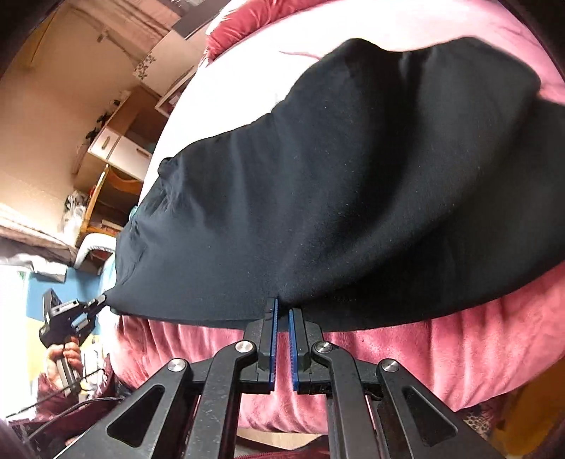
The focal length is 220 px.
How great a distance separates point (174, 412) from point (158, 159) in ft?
1.85

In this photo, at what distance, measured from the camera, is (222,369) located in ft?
0.20

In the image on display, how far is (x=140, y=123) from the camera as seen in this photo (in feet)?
4.88

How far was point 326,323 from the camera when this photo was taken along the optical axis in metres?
0.12

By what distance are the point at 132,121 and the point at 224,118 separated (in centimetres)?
191.9

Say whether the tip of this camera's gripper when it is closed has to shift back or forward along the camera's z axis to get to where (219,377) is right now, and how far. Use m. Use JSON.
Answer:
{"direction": "back", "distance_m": 0.071}

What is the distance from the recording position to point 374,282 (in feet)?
0.37

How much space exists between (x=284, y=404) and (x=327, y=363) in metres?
0.10

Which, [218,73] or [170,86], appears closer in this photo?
[218,73]

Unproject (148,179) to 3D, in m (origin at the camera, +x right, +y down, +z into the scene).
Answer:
(-0.331, -0.168, 0.447)

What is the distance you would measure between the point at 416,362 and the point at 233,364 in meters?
0.10

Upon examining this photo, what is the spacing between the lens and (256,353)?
0.07 metres

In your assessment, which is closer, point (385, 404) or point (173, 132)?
point (385, 404)

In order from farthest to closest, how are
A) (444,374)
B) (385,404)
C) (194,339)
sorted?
(194,339), (444,374), (385,404)

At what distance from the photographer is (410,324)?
108 millimetres

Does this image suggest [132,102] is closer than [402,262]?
No

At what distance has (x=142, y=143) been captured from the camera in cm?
151.8

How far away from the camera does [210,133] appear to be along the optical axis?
1.012 ft

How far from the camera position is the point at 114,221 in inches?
48.04

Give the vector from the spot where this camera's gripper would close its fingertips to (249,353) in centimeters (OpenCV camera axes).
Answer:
(-1.3, 0.2, -5.7)

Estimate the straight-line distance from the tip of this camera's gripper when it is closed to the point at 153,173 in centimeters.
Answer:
48.7

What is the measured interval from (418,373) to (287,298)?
9.4 centimetres

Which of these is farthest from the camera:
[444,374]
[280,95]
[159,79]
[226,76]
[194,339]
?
[159,79]

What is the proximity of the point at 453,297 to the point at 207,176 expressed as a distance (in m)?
0.22

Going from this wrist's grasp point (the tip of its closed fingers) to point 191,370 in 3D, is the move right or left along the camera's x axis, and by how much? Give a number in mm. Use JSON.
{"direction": "left", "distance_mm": 34}

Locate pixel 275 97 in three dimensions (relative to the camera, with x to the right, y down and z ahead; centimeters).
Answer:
(-0.8, -20.6, 24.8)

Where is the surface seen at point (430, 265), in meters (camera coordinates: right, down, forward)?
(0.082, 0.010, 0.099)
